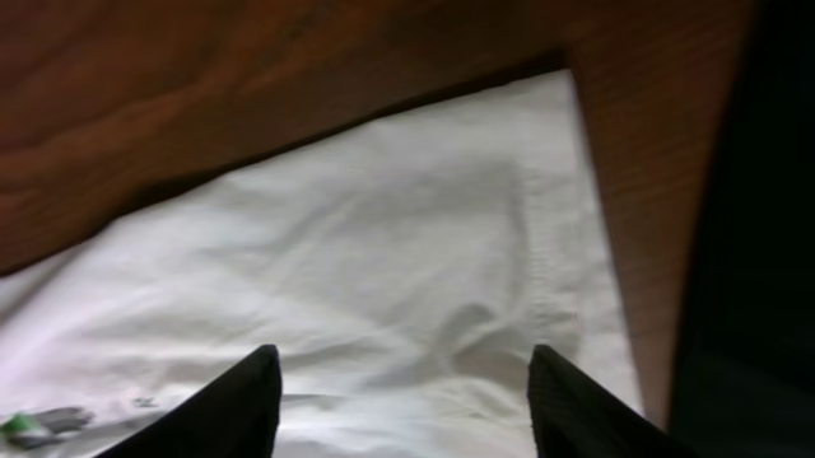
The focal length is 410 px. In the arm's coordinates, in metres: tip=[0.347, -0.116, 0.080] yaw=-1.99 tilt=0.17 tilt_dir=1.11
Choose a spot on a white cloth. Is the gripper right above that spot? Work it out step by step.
White cloth: at (395, 252)
Spot straight below the gripper: (440, 222)
Error right in the image ≈ -0.020 m
Error up in the image ≈ -0.017 m
Image right, in the arm's axes = (cos(yaw), sin(yaw)) = (cos(-1.99), sin(-1.99)) = (-0.407, -0.913)
Image up, in the arm's axes = (-sin(yaw), cos(yaw)) = (0.913, -0.407)
Move = error right × image right + error up × image up = -0.020 × (-0.407, -0.913) + (-0.017) × (0.913, -0.407) = (-0.007, 0.025) m
New position = tip + move = (0.347, -0.116) + (-0.007, 0.025) = (0.340, -0.091) m
Length of the move = √((-0.007)² + 0.025²) = 0.026 m
Lined up (within 0.02 m)? 0.026 ≥ 0.02, so no
